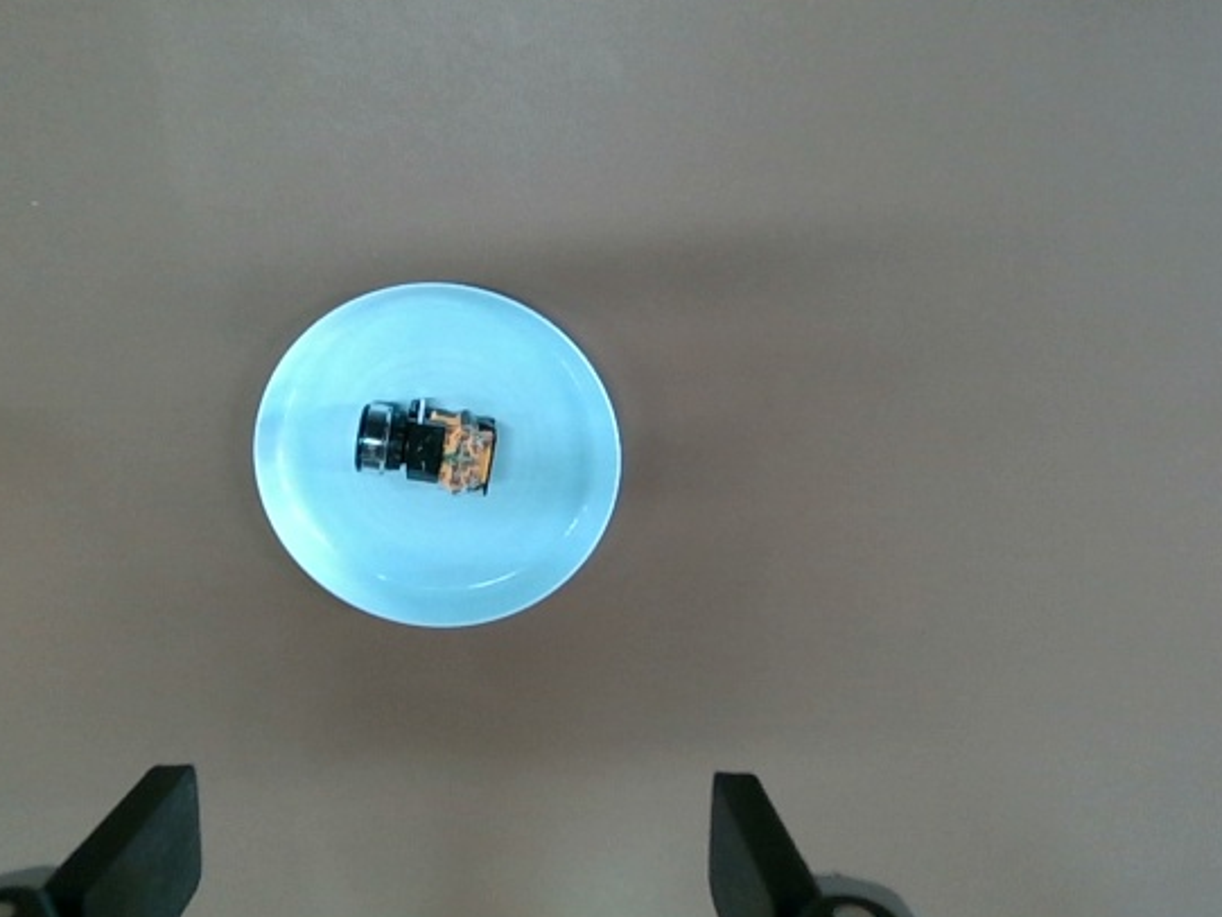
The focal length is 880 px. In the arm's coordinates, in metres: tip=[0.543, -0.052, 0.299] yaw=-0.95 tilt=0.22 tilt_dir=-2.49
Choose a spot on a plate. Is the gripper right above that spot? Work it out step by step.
Plate: at (470, 559)
Where the gripper would land: (489, 399)
Offset right in the image ≈ -0.012 m
Offset up in the image ≈ -0.090 m
Image right, in the arm's axes = (cos(yaw), sin(yaw)) = (cos(-0.95), sin(-0.95)) = (0.582, -0.813)
Image up, in the arm's axes = (-sin(yaw), cos(yaw)) = (0.813, 0.582)
Move = offset right × image right + offset up × image up = -0.012 × (0.582, -0.813) + (-0.090) × (0.813, 0.582) = (-0.080, -0.043) m
Goal = tip + move = (0.543, -0.052) + (-0.080, -0.043) = (0.463, -0.095) m
Length of the move = √((-0.080)² + (-0.043)²) = 0.091 m
Lined up (within 0.02 m)? 0.091 ≥ 0.02, so no
